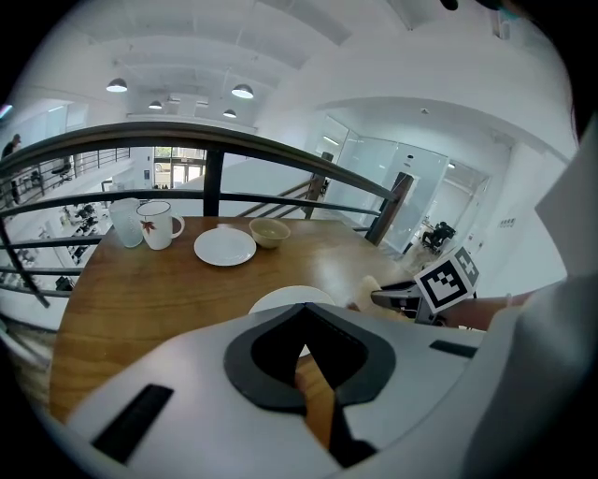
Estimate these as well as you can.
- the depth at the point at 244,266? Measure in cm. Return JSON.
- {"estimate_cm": 30.7}
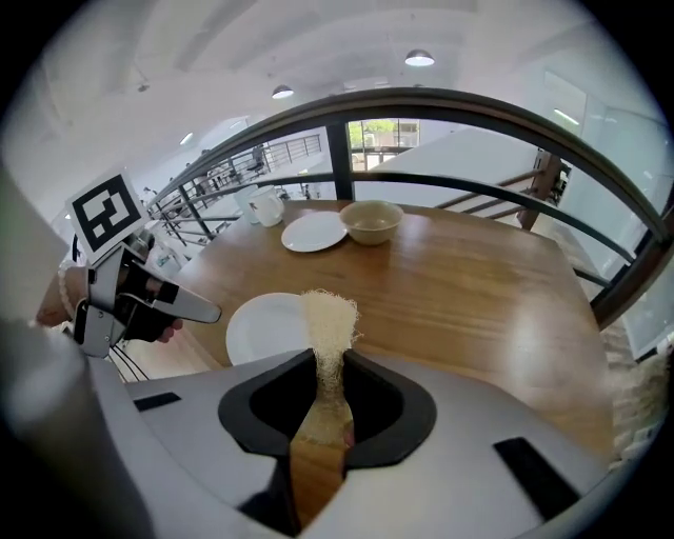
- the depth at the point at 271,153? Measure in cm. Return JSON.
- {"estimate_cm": 354.4}
